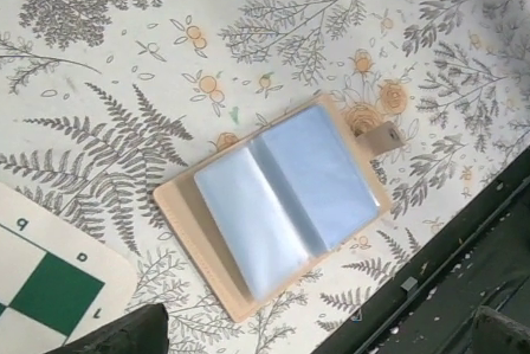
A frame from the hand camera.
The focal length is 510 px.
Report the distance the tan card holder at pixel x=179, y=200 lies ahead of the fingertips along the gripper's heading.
15.5 cm ahead.

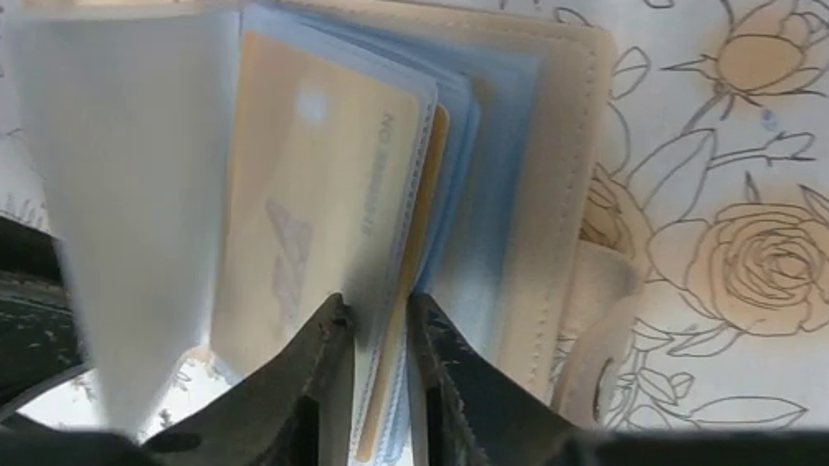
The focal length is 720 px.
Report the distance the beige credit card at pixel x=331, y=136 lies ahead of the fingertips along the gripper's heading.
3.5 cm ahead.

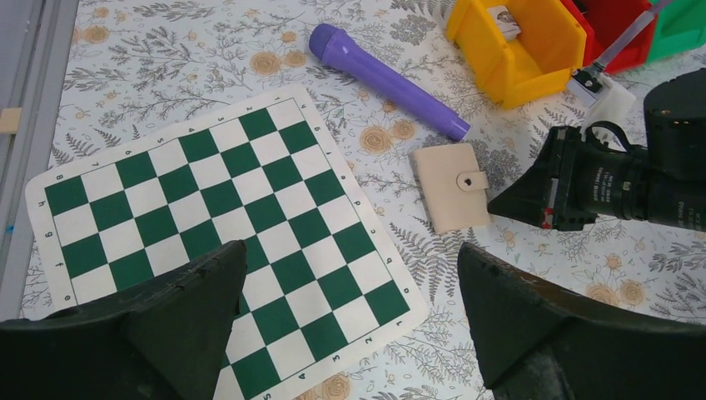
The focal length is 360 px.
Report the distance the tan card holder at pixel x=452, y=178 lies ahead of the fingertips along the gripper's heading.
21.3 cm ahead.

